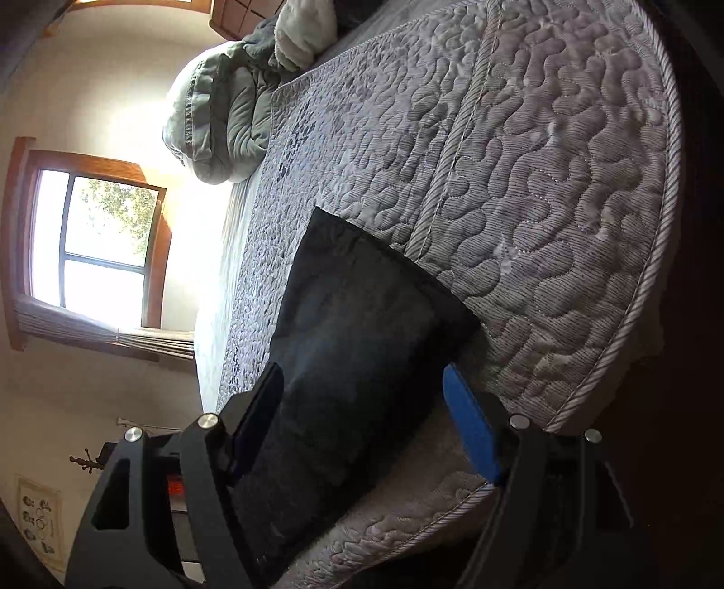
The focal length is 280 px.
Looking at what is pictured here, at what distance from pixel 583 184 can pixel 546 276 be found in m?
0.059

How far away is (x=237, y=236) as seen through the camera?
0.946 meters

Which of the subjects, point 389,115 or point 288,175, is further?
point 288,175

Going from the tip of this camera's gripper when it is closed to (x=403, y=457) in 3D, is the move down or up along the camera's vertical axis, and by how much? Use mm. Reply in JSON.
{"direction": "down", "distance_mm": 88}

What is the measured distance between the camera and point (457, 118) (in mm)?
180

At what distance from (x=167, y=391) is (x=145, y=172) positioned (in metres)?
2.048

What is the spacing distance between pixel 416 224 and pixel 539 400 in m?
0.154

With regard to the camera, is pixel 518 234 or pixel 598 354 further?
pixel 518 234

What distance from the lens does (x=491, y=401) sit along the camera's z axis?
0.084m

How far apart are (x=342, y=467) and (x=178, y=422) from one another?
315.2 cm

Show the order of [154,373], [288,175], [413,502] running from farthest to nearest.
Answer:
1. [154,373]
2. [288,175]
3. [413,502]

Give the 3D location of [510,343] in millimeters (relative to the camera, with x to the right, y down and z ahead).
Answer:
(84, 26, 142)

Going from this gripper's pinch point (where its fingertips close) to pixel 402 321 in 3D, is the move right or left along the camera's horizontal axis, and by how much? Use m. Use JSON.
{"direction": "right", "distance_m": 0.024}

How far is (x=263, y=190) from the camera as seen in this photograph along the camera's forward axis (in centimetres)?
64.4

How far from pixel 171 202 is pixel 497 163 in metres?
2.228

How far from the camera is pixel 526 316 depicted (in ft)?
0.450

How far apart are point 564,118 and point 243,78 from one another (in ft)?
3.278

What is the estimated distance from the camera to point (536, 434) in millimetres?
64

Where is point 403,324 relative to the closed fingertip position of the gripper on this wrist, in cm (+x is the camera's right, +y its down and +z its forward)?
(2.5, -1.9, 4.7)

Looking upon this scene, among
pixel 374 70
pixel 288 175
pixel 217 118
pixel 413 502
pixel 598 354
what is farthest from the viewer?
pixel 217 118

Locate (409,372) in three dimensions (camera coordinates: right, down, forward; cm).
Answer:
(2.9, 4.8, 17.2)

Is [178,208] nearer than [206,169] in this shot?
No

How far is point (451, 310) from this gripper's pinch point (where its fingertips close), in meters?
0.069

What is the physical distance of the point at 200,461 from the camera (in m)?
0.055

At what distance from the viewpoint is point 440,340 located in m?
0.166

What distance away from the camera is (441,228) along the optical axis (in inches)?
7.52

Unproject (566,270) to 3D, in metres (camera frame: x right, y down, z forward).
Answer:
(0.107, -0.014, 0.118)
